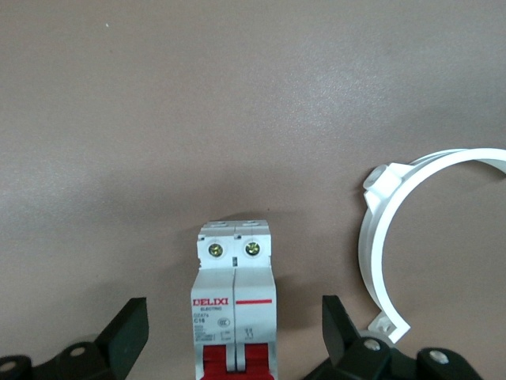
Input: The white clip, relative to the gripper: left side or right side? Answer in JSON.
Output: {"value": "right"}
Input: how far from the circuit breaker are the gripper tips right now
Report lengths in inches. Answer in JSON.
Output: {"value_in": 1.5}
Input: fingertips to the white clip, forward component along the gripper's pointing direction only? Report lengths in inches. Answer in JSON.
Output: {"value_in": 0.4}
